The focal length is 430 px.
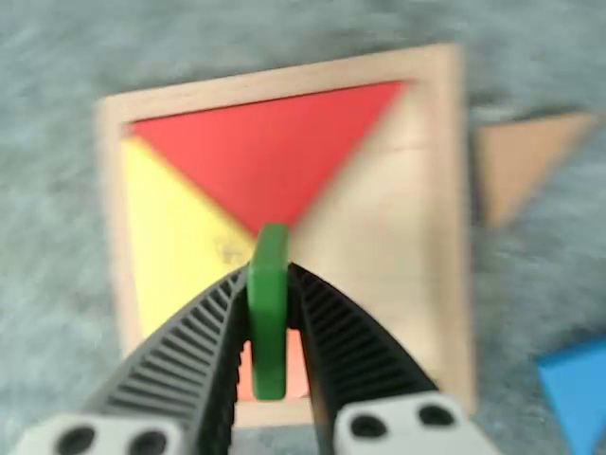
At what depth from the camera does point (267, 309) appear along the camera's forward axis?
108 mm

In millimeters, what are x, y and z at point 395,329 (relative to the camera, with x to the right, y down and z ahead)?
(33, 35, 150)

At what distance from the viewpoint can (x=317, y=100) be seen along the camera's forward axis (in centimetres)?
14.2

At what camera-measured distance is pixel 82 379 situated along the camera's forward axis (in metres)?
0.169

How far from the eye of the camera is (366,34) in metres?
0.148

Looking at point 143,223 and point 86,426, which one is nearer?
point 86,426

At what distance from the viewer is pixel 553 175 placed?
5.59 inches

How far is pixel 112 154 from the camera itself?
15.4cm

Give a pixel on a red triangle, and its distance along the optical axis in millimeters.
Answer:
[269,151], 145 millimeters

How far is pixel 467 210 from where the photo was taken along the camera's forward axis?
0.480ft

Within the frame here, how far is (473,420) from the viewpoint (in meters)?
0.150

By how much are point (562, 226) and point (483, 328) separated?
0.141 ft

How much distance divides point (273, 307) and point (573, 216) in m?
0.105

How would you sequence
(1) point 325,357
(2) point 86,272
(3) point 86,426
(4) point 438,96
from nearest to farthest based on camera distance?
(3) point 86,426, (1) point 325,357, (4) point 438,96, (2) point 86,272

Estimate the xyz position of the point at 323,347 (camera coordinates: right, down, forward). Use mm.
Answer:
(5, 26, 94)

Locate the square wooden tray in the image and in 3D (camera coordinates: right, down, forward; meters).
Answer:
[444, 217], at (0.047, -0.004, 0.141)

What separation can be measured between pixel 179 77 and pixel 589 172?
0.146m

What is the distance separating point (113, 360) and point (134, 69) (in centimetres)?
11.2

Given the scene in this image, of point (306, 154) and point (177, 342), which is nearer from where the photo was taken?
point (177, 342)
